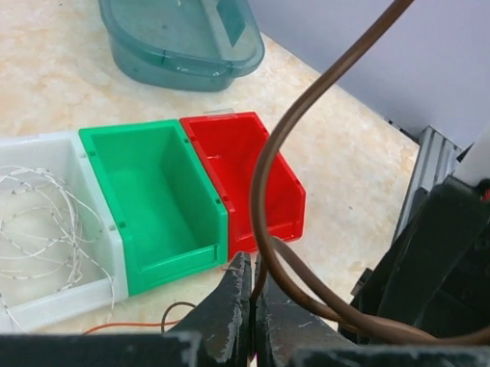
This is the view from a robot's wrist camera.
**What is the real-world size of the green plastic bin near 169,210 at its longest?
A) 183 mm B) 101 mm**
A

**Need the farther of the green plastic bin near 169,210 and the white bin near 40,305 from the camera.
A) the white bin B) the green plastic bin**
B

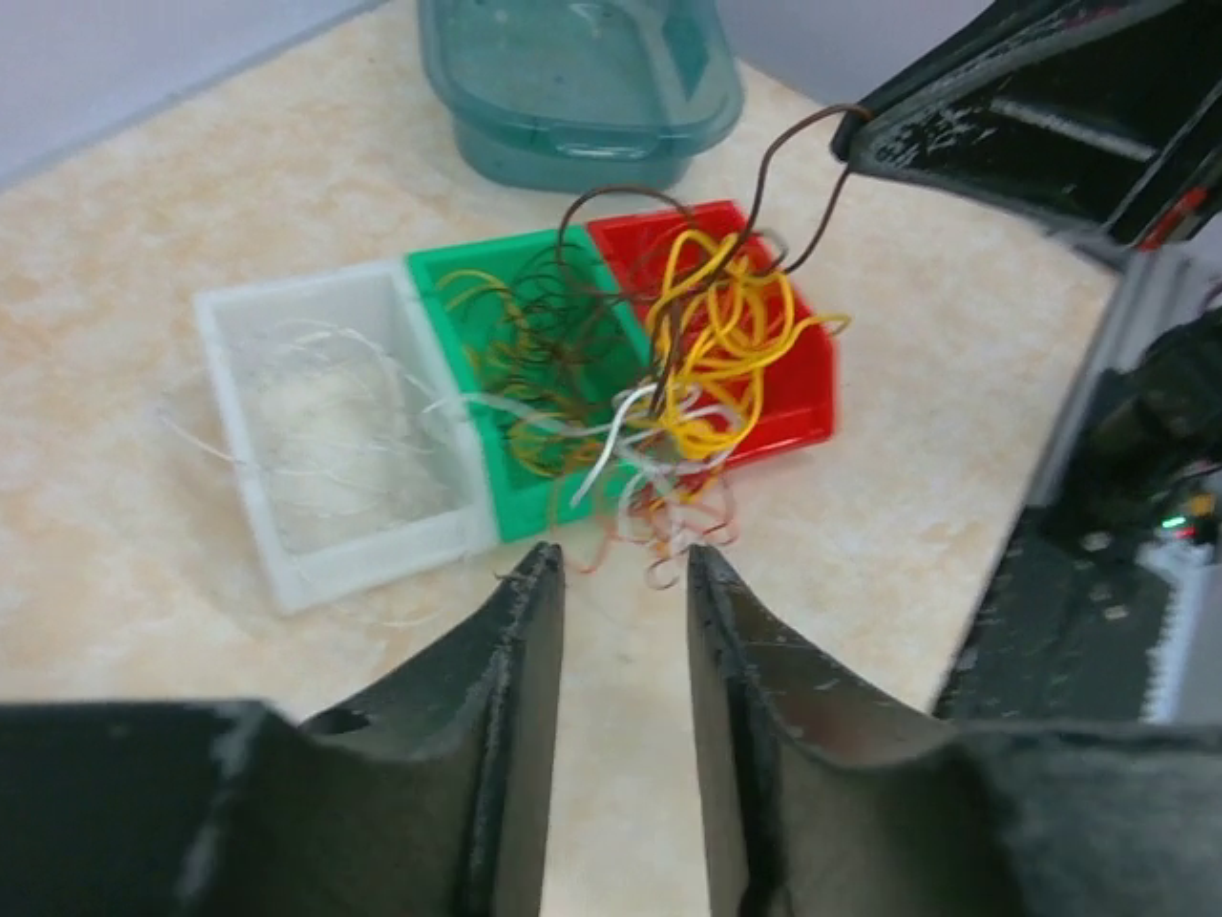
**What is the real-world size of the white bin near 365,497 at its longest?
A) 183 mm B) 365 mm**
A

